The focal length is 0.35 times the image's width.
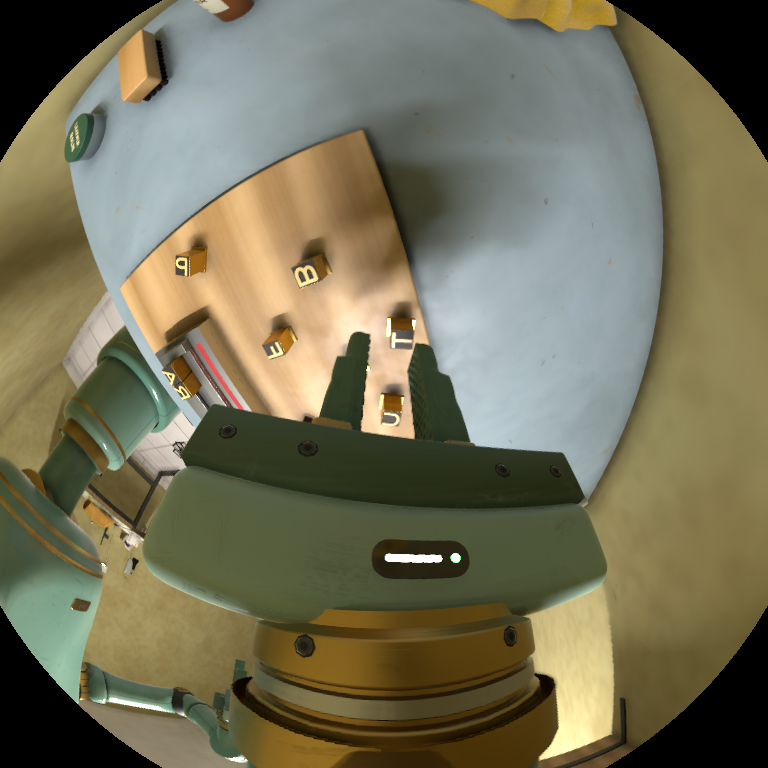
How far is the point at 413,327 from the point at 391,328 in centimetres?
1.5

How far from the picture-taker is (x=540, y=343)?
206 millimetres

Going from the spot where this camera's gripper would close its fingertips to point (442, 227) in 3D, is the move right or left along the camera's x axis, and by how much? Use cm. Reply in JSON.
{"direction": "right", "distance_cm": 3.6}

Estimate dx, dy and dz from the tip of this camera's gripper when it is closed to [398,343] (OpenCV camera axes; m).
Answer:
(0.006, -0.009, 0.022)

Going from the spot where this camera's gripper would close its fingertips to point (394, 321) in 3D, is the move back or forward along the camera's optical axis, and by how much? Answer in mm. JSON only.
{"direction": "forward", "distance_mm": 27}

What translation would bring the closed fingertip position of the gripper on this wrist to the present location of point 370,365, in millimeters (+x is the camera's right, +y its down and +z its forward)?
(-14, 3, 58)

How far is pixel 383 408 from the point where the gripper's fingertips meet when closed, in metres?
0.068

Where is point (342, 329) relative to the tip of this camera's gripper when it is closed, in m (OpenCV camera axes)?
(-0.034, -0.022, 0.040)

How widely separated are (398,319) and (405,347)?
0.073 feet

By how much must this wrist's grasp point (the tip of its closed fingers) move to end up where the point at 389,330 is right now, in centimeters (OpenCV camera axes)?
(0.1, -2.0, 3.7)

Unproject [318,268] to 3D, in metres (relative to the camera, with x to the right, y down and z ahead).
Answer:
(-0.039, -0.070, 0.148)

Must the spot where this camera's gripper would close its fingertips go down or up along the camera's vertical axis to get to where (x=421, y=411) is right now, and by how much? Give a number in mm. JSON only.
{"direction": "down", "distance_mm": 29}

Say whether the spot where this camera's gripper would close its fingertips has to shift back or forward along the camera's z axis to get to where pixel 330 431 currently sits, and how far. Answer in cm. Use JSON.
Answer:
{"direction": "back", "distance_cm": 8.7}

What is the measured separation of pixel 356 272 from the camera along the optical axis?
6.56 inches

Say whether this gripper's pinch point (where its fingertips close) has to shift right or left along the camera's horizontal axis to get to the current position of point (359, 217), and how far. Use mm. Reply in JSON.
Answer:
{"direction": "left", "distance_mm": 19}

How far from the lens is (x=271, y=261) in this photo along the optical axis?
160mm

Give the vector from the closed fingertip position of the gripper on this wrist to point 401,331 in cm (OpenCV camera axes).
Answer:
(0.8, -1.6, 1.6)

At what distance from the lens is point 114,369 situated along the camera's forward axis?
1.067 feet

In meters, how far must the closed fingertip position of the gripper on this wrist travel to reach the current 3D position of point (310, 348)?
0.079
